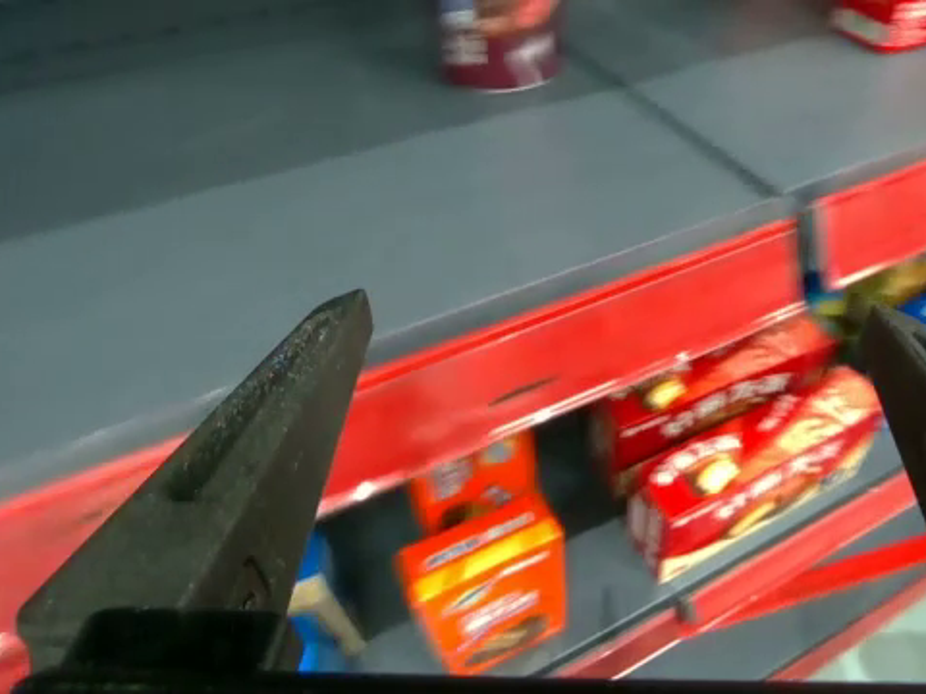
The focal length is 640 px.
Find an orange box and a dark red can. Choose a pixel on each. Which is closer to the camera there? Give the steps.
Orange box: pixel (481, 571), depth ~ 40.2 cm
Dark red can: pixel (498, 31), depth ~ 30.1 cm
Comparison: 30.1 < 40.2
Closer to the camera: dark red can
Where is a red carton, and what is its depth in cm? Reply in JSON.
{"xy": [755, 465], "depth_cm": 52.0}
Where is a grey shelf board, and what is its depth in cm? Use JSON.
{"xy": [232, 164], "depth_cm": 29.0}
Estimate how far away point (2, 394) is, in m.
0.20
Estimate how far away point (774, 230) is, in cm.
24.3
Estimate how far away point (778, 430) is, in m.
0.54
